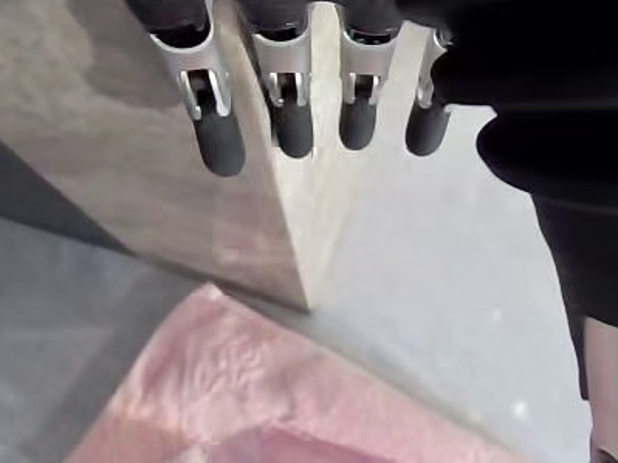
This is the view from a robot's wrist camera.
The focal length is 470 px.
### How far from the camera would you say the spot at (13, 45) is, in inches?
6.3

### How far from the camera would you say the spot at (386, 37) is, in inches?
4.3

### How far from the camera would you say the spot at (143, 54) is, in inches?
5.6

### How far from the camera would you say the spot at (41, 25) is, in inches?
5.7

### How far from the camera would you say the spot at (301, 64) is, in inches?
4.7

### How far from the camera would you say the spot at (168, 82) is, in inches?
6.0

